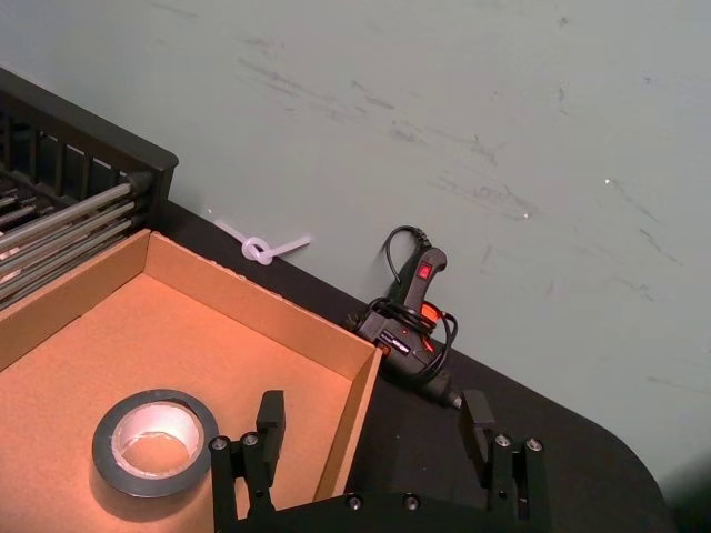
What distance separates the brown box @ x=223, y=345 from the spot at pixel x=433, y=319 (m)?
Around 0.167 meters.
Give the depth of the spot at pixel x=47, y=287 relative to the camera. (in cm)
About 24.9 centimeters.
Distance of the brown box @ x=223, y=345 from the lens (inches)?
12.5 inches or so.
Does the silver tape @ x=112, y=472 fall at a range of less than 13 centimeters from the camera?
Nope.
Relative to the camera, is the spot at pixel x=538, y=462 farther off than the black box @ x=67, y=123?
Nope.
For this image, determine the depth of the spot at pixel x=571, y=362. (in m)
It's 0.406 meters away.
